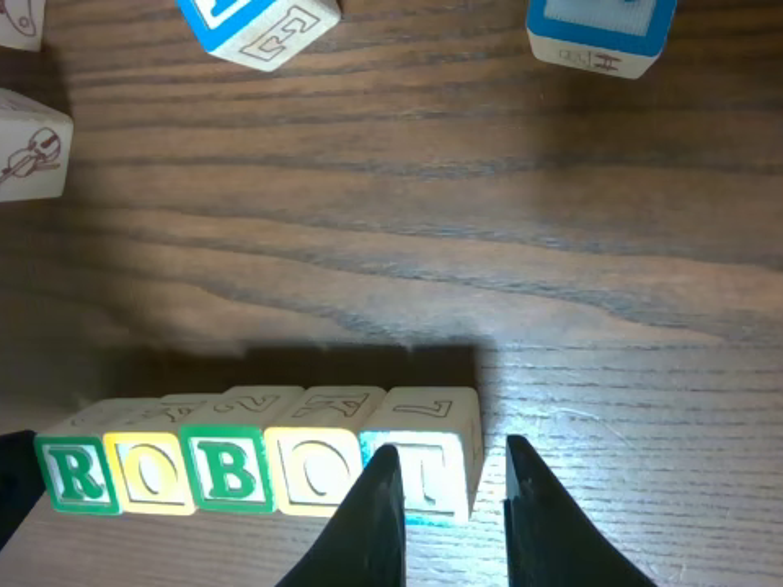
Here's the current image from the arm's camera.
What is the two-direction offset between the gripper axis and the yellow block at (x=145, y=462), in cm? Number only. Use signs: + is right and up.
[-9.4, -5.0]
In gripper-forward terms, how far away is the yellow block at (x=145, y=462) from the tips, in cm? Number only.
5.9
